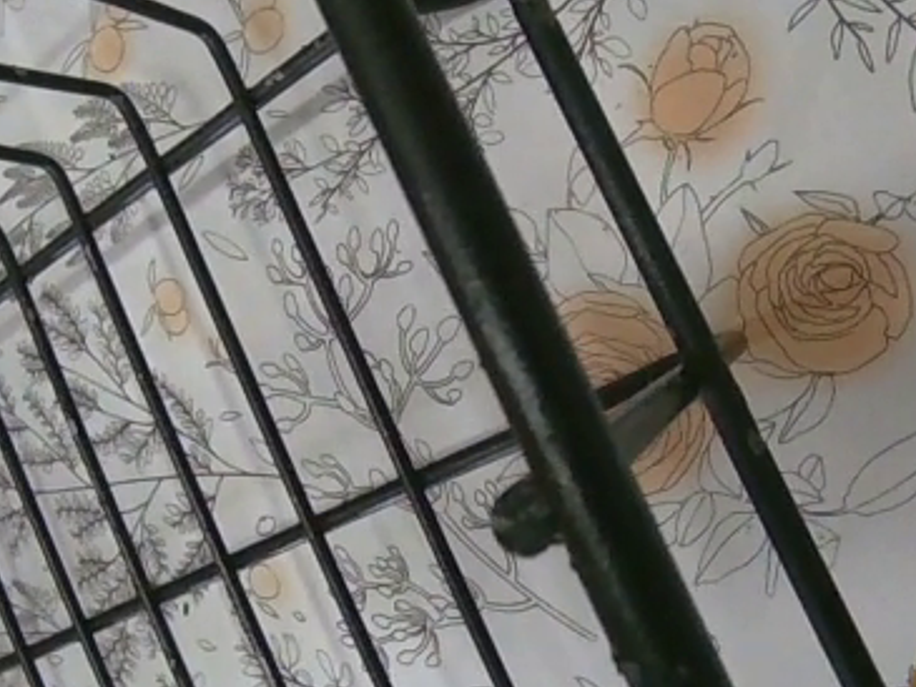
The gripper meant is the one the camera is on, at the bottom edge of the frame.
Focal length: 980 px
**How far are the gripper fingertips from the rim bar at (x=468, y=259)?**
0.054 meters

